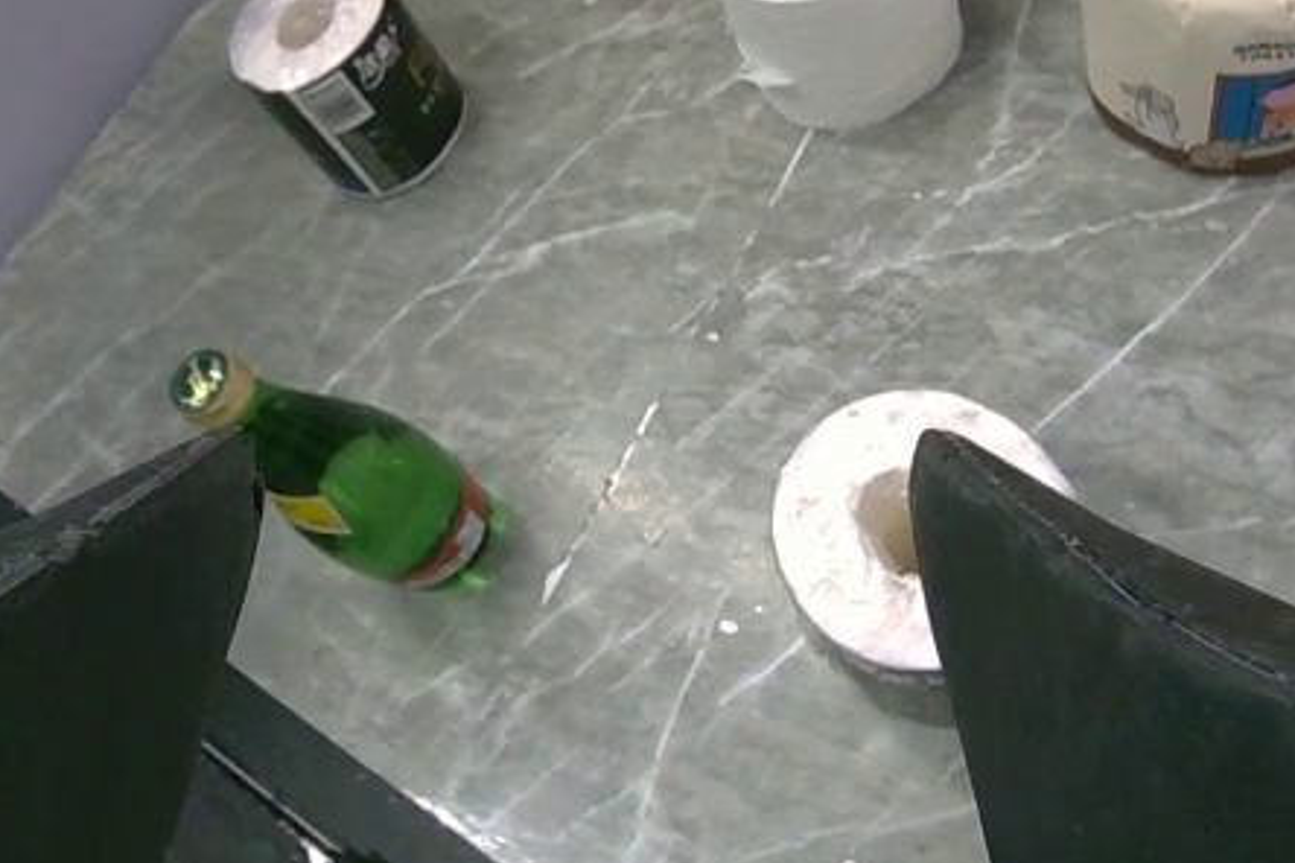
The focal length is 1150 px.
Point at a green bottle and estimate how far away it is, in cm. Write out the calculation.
Location: (354, 476)
Edges: (300, 528), (361, 405)
Size in pixels = sqrt((361 - 300)^2 + (528 - 405)^2) = 137 px
Real size ≈ 5.5 cm
Depth = focal length * real size / size in pixels = 1150 * 5.5 / 137 = 46.2 cm
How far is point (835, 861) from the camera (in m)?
0.439
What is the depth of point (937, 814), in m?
0.434
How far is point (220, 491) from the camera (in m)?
0.136
